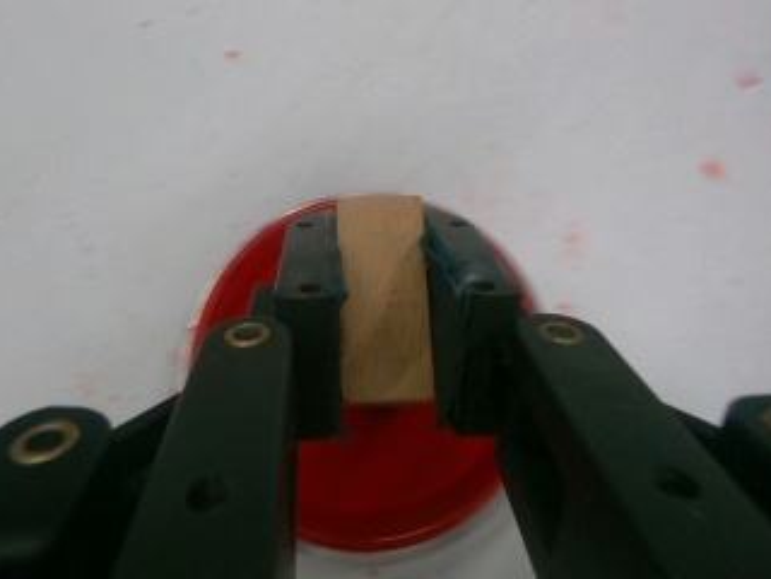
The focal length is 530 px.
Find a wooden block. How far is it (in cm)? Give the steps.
Pixel: (386, 324)
Edges: (382, 196), (388, 403)
Apparent size = sqrt((388 - 382)**2 + (403 - 196)**2) = 207 px
Actual size ~ 4.1 cm
Depth = focal length * actual size / apparent size = 530 * 4.1 / 207 = 10.5 cm
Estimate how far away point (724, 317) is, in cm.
12.2
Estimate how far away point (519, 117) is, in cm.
14.2
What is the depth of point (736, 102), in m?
0.137
